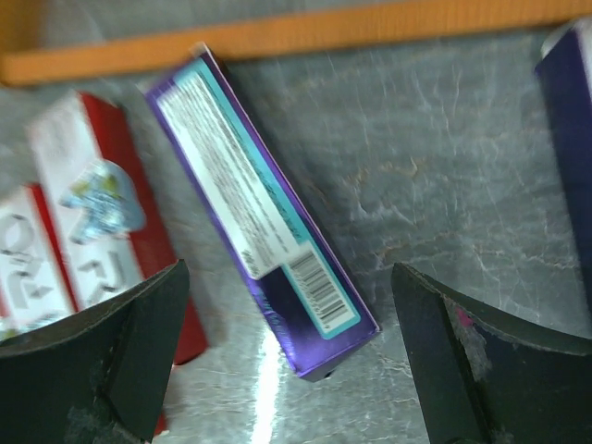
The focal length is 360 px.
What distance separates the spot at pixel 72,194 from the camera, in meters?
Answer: Around 0.227 meters.
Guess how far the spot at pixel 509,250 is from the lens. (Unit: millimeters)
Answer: 191 millimeters from the camera.
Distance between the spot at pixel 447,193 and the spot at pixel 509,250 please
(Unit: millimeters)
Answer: Roughly 44 millimeters in a straight line.
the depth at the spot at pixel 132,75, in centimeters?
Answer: 27.2 centimeters.
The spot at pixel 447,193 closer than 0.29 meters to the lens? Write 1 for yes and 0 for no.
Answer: 1
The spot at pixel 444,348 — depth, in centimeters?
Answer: 10.0 centimeters, roughly.
